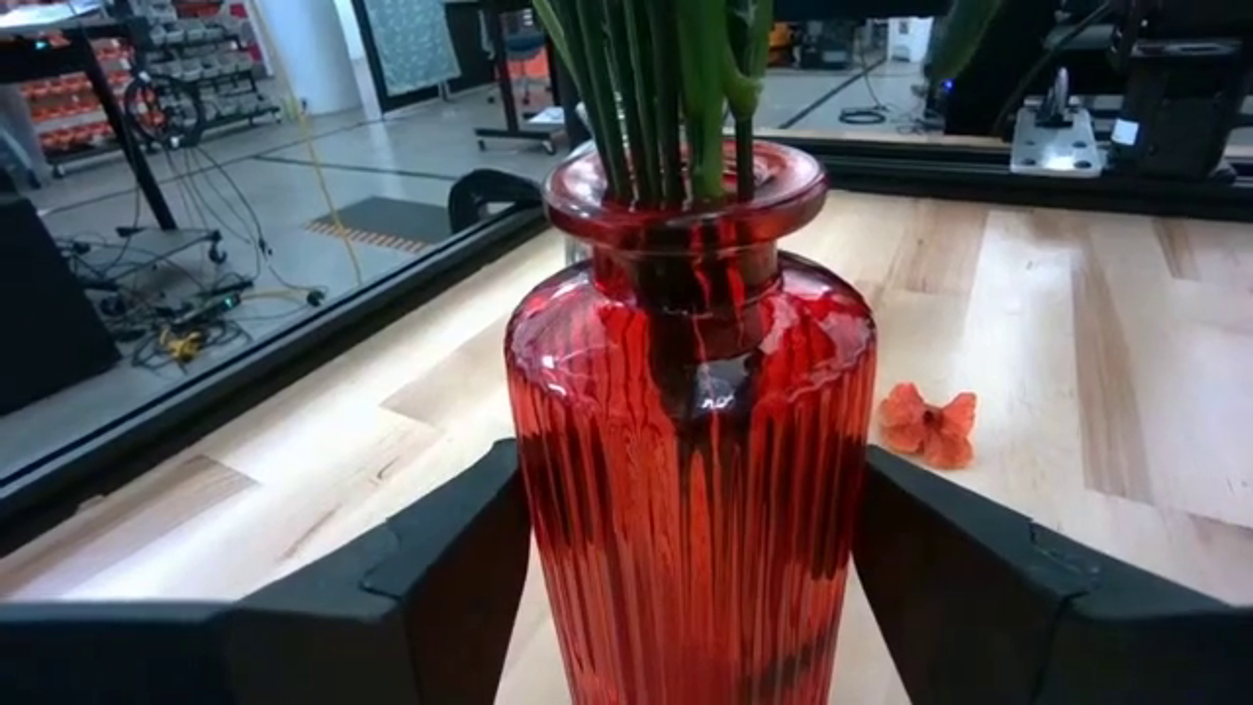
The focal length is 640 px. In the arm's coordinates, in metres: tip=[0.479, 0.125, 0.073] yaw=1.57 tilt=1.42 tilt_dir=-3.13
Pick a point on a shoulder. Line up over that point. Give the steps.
Shoulder: pixel (570, 333)
Going straight down, the gripper lands: below the image
Error right in the image ≈ -0.016 m
Error up in the image ≈ -0.012 m (measured parallel to the ground, though from here the point appears above the landing spot)
Image right, in the arm's axes = (cos(yaw), sin(yaw)) = (cos(1.57), sin(1.57)) = (0.001, 1.000)
Image up, in the arm's axes = (-sin(yaw), cos(yaw)) = (-1.000, 0.001)
Move = error right × image right + error up × image up = -0.016 × (0.001, 1.000) + (-0.012) × (-1.000, 0.001) = (0.012, -0.016) m
Goal = tip + move = (0.479, 0.125) + (0.012, -0.016) = (0.491, 0.109) m
Length of the move = √(0.012² + (-0.016)²) = 0.02000 m
Lined up to begin with (within 0.02 m)? 0.02000 ≥ 0.02, so no
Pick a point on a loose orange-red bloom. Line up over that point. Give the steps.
Loose orange-red bloom: pixel (930, 420)
Going straight down, the gripper lands: below the image
Error right in the image ≈ 0.092 m
Error up in the image ≈ 0.100 m
Image right, in the arm's axes = (cos(yaw), sin(yaw)) = (cos(1.57), sin(1.57)) = (0.001, 1.000)
Image up, in the arm's axes = (-sin(yaw), cos(yaw)) = (-1.000, 0.001)
Move = error right × image right + error up × image up = 0.092 × (0.001, 1.000) + 0.100 × (-1.000, 0.001) = (-0.100, 0.092) m
Goal = tip + move = (0.479, 0.125) + (-0.100, 0.092) = (0.379, 0.217) m
Length of the move = √((-0.100)² + 0.092²) = 0.136 m
Lined up to begin with (within 0.02 m)? 0.136 ≥ 0.02, so no
